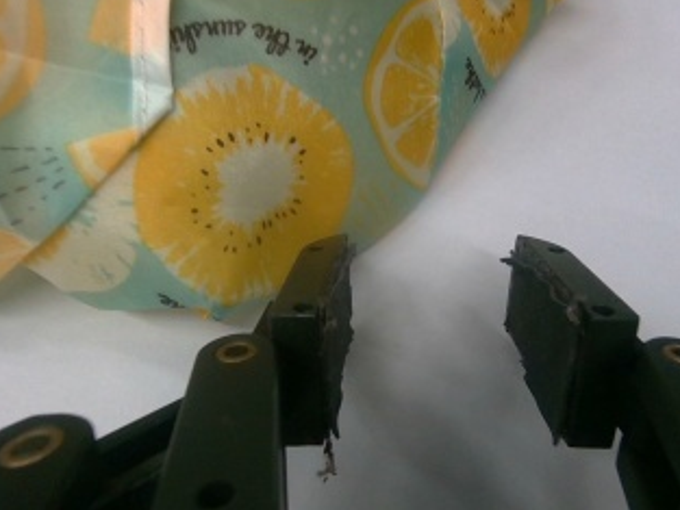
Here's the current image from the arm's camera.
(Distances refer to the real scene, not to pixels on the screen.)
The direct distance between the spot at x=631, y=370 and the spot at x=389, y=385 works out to 0.054 m.
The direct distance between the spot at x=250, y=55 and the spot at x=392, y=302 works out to 0.064 m.
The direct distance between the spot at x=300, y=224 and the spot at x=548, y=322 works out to 0.056 m.
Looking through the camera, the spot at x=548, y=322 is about 0.076 m away.
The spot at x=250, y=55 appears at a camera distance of 0.098 m.
